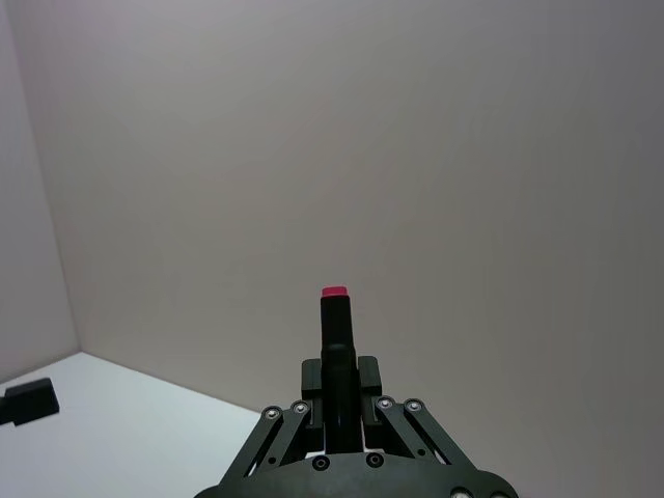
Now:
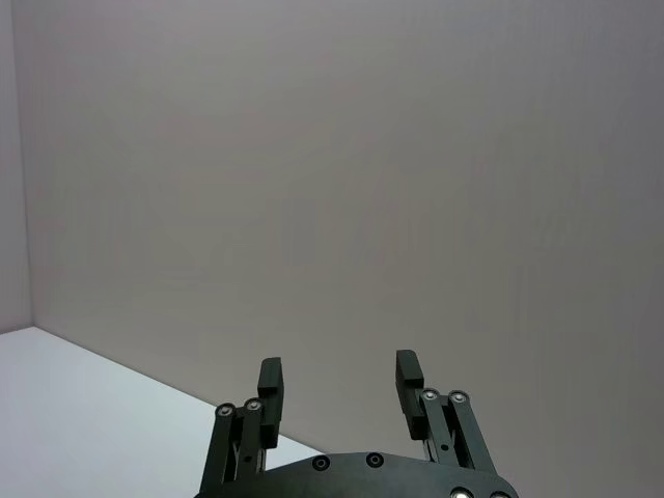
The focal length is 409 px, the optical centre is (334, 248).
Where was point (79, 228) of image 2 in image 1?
[101, 264]
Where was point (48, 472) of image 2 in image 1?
[114, 470]
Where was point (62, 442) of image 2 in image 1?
[121, 446]
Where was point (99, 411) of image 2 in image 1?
[145, 417]
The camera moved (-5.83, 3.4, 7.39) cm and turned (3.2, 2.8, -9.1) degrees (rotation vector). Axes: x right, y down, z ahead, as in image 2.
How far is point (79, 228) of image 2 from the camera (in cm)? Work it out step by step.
Same point in image 1: (101, 264)
Lens distortion: small
Corrected for the turn = (101, 264) rotated by (-3.2, -2.8, 9.1) degrees = (72, 248)
Parallax in y = 248 - 228 = 20 px
Pixels from centre = 248 - 248 = 0 px
Depth = (focal length * move down - pixels from centre * move ahead) / parallax = (409 * 3.4 - 0 * 7.39) / 20 = (1390.6 - 0) / 20 = 1390.6 / 20 = 69.5 cm
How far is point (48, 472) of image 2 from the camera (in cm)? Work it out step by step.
Same point in image 1: (114, 470)
Lens distortion: small
Corrected for the turn = (114, 470) rotated by (-3.2, -2.8, 9.1) degrees = (43, 466)
Parallax in y = 466 - 472 = -6 px, too small to triangulate
Depth by eye: about 44.3 cm
